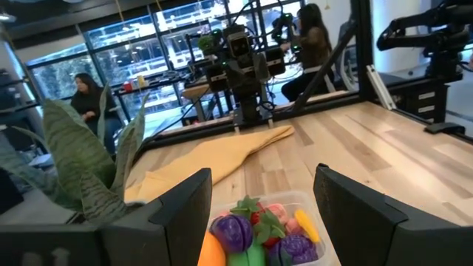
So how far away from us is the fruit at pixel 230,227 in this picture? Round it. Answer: Approx. 9 inches
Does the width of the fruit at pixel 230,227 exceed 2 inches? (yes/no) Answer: No
